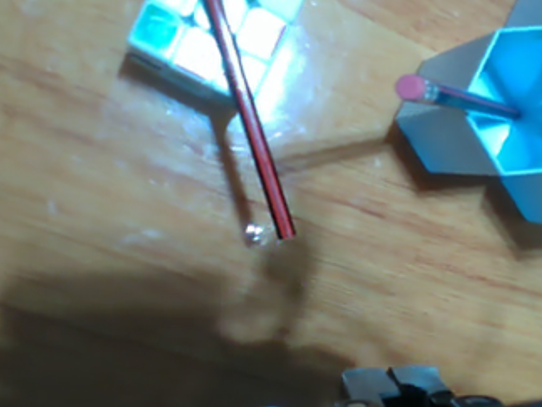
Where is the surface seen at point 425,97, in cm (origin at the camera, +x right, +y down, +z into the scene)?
(4.3, -2.9, 21.0)

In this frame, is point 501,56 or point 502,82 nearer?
point 501,56

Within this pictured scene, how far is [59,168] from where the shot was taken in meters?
0.344

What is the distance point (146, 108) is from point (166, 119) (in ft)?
0.035

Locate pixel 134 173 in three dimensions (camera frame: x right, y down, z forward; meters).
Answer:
(-0.063, -0.014, 0.350)

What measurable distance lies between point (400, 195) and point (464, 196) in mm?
32

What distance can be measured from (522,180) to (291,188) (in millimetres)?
106

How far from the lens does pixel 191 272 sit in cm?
35.6

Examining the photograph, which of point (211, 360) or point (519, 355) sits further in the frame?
point (519, 355)

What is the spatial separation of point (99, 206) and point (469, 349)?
19.5 centimetres

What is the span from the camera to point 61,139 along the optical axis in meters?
0.344

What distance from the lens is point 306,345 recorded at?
36.7 centimetres

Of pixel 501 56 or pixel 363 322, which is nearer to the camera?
pixel 501 56

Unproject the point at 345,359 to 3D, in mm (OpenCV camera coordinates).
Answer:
(36, 76, 370)

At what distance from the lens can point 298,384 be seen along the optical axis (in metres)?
0.367

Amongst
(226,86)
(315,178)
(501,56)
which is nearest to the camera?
(226,86)

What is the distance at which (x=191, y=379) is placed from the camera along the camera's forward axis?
1.177ft

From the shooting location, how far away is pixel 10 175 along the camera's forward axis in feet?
1.120

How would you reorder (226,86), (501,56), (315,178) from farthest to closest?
(315,178)
(501,56)
(226,86)

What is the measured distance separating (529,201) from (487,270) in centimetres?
4.1

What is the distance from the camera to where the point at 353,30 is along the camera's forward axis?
1.189 ft

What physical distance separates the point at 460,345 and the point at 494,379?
0.025 meters

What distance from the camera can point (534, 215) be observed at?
14.43 inches
